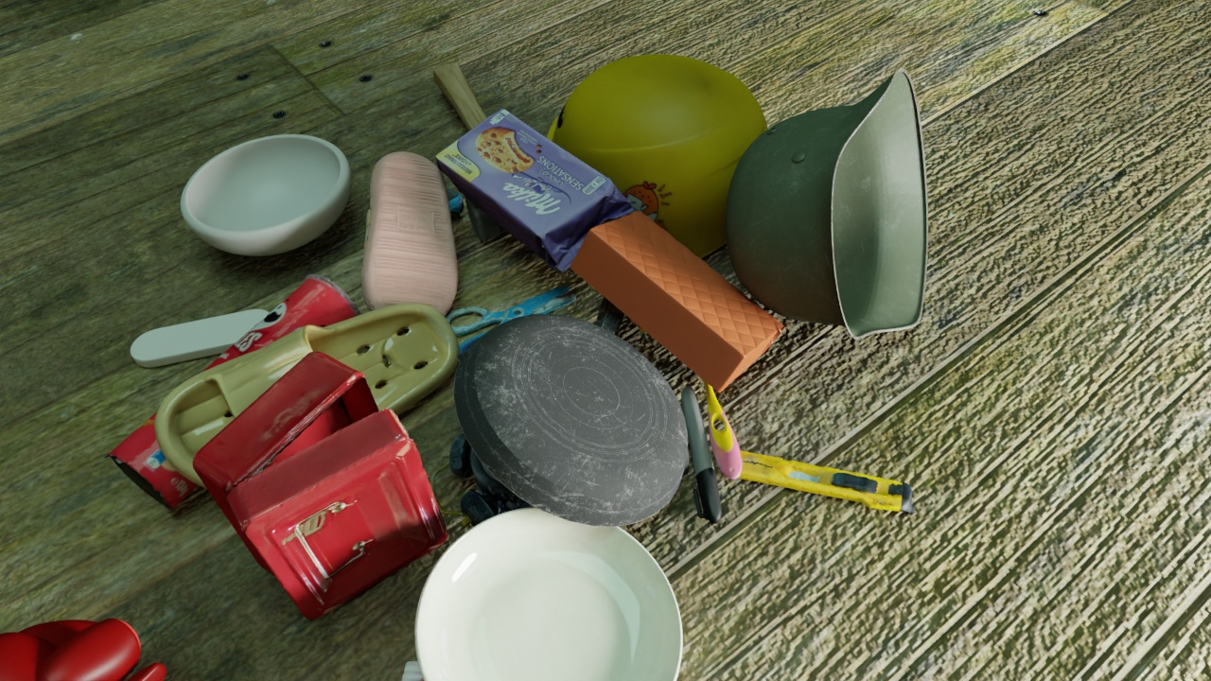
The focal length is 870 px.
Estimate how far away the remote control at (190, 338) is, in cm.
84.9
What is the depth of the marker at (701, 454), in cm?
72.2
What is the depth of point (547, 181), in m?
0.82
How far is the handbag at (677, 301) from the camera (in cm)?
77.6
